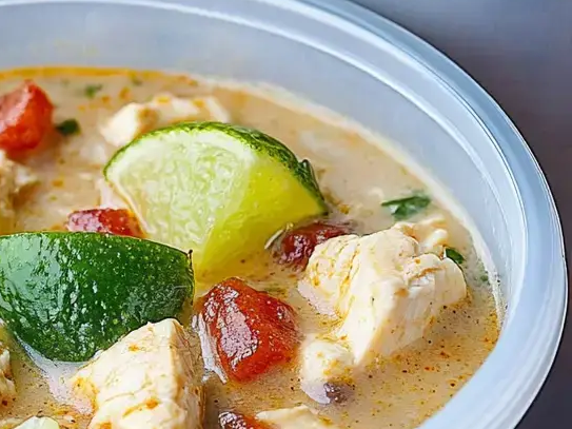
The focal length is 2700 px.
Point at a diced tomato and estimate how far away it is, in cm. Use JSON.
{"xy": [248, 330], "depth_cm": 33.0}
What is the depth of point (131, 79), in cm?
38.0
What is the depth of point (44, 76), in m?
0.382
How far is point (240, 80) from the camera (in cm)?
37.8
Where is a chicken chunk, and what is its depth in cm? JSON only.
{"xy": [148, 415], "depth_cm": 31.4}
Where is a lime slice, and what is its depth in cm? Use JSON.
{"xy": [73, 287], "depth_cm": 33.0}
